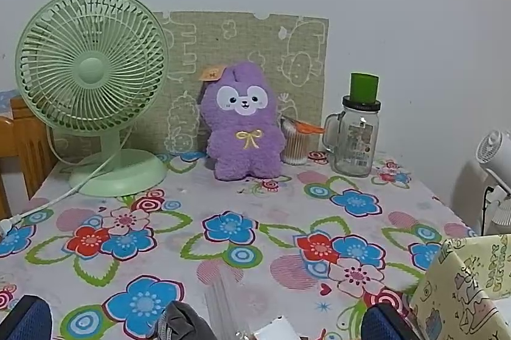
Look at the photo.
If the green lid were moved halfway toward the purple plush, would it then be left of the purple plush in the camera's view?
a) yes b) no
b
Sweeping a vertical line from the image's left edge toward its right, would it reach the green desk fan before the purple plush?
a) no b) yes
b
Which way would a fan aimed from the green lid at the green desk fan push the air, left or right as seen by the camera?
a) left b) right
a
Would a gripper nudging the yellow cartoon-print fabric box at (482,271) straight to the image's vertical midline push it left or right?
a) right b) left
b
